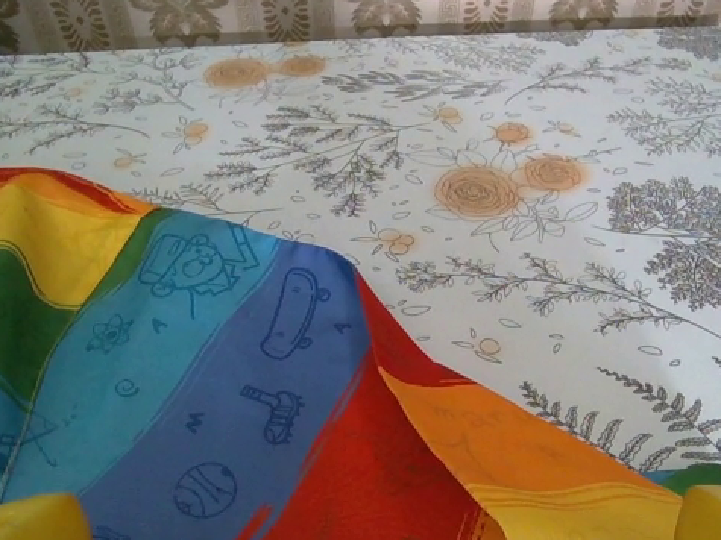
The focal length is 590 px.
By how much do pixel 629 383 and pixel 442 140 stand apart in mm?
163

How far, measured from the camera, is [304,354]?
8.41 inches

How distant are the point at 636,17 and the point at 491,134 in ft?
0.673

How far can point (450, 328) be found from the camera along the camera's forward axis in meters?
0.224

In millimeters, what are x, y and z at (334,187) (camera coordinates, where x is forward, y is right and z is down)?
(288, -12, -40)

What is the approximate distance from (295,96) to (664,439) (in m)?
0.265

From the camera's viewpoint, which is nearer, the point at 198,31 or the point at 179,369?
the point at 179,369

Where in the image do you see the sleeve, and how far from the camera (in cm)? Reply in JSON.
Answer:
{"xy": [410, 455], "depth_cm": 18.3}

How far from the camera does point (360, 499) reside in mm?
173

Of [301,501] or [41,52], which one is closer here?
[301,501]

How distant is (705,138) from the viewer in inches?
12.23

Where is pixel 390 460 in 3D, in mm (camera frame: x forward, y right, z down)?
(182, 10, 59)

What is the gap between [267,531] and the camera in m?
0.165

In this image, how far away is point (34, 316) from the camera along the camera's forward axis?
0.708ft

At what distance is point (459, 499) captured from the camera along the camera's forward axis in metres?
0.171

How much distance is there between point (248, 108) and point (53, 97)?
0.120 m

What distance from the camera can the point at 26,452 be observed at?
0.180 meters

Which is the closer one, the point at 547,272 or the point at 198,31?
the point at 547,272
